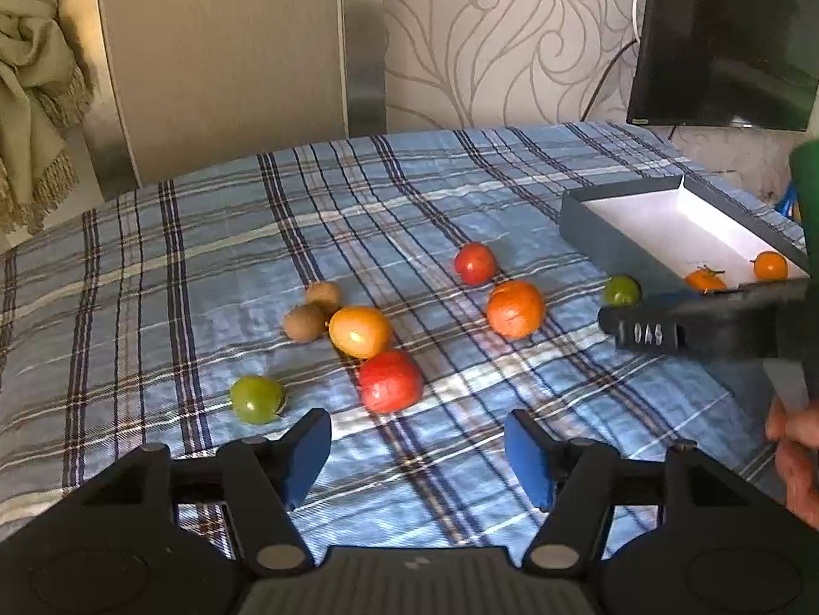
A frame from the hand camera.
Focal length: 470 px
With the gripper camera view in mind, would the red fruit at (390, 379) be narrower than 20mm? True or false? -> false
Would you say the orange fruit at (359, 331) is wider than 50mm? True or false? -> false
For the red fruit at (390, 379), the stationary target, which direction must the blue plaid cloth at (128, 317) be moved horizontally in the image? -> right
